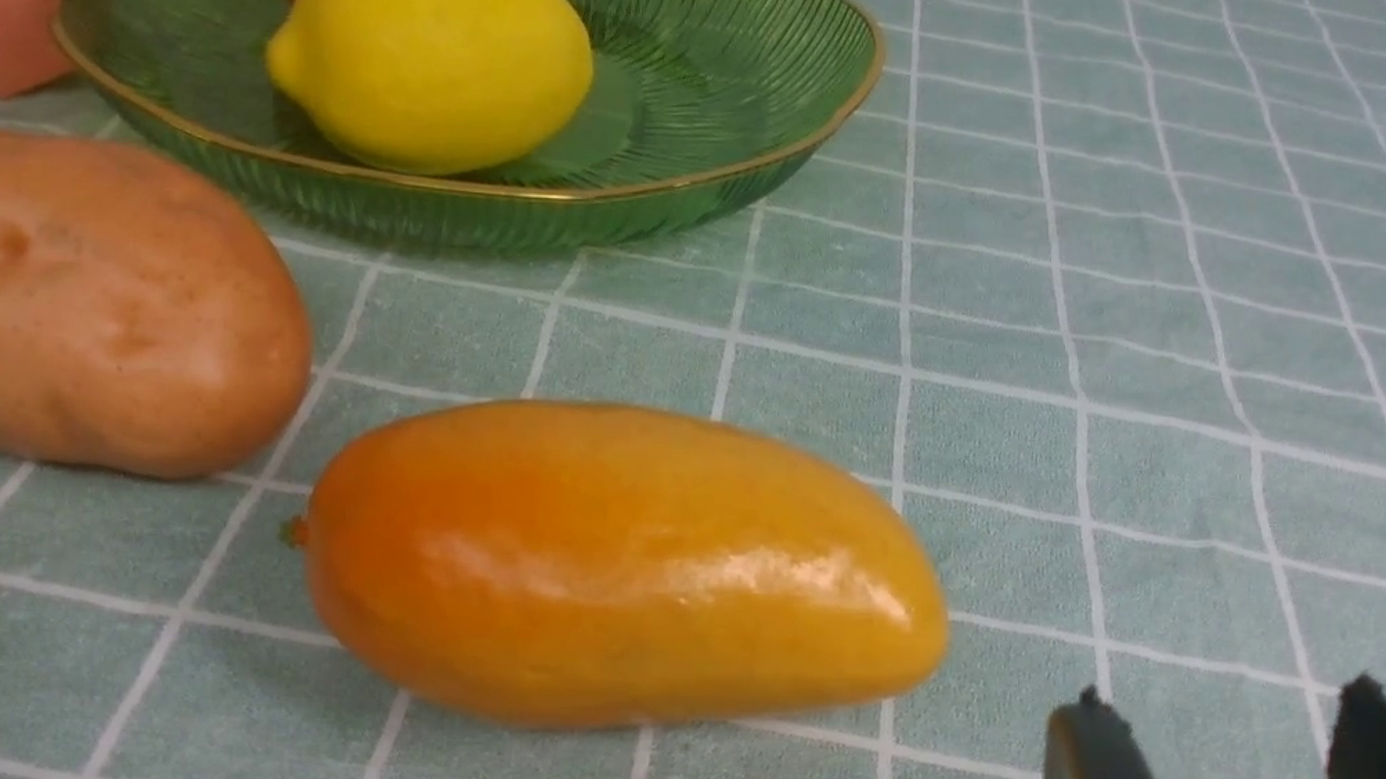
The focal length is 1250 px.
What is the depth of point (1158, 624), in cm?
28.8
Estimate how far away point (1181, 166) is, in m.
0.452
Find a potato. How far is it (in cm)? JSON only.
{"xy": [65, 296], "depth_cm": 23.9}
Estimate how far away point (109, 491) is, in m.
0.270
